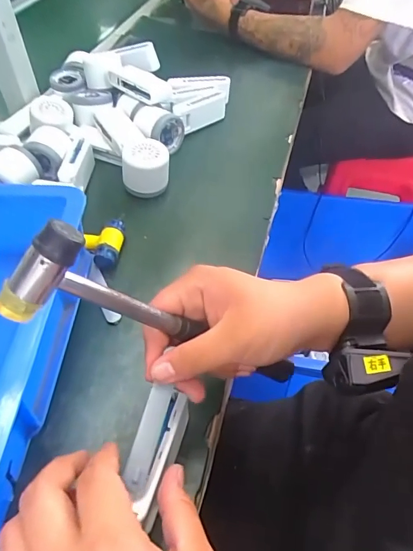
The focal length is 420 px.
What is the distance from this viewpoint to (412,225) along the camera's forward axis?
1.143 metres

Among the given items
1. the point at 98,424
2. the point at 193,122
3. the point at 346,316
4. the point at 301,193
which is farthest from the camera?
the point at 301,193

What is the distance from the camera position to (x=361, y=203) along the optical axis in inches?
44.53

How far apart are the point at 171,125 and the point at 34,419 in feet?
1.367

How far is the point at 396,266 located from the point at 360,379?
0.115 metres

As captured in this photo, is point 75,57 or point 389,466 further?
point 75,57

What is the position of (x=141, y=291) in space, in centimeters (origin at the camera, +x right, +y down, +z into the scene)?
(-7.1, 1.7, 46.3)

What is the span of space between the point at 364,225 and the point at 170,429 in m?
1.016

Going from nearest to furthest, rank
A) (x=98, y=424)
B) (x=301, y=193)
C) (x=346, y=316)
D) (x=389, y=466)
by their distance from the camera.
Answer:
(x=389, y=466) → (x=346, y=316) → (x=98, y=424) → (x=301, y=193)

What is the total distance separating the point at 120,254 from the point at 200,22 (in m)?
0.660

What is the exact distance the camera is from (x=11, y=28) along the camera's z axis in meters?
0.565

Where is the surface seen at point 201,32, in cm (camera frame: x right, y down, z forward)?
(-1.1, -52.0, 90.6)

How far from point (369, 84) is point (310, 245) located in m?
0.449

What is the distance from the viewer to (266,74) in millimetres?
786

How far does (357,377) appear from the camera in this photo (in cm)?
30.5

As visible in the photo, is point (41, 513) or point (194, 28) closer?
point (41, 513)

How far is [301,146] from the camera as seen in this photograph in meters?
1.076

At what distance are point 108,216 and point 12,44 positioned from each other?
288mm

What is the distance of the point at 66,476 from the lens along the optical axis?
245mm

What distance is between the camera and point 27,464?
33.1cm

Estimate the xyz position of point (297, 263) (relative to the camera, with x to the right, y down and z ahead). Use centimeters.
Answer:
(27.5, -3.5, 127.5)

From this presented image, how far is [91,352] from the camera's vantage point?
40.2cm
